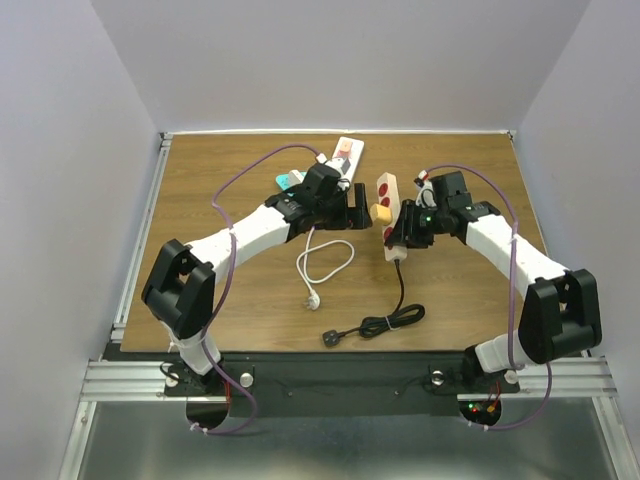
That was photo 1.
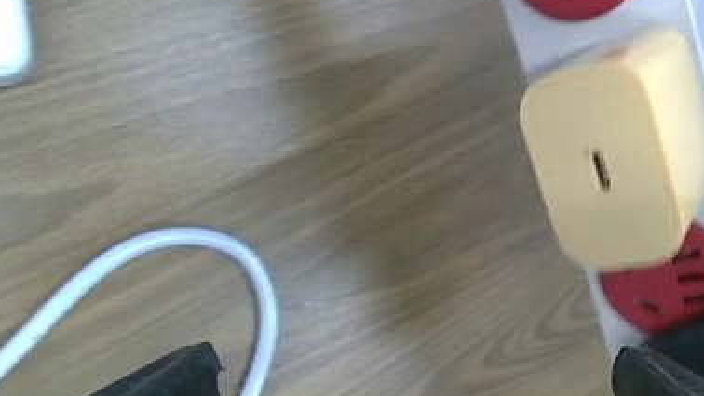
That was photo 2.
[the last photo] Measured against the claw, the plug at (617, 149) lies right.
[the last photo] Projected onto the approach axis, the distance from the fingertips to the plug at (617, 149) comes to 1.1 inches.
